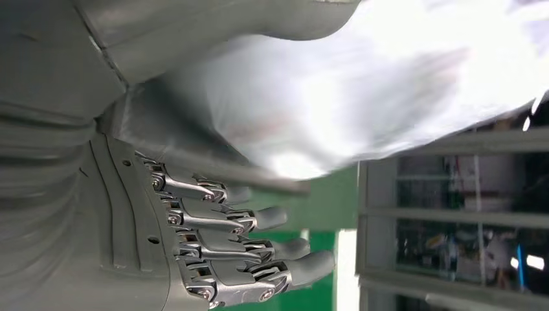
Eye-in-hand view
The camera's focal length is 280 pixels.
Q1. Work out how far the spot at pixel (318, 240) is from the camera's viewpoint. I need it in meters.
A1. Approximately 0.654m.

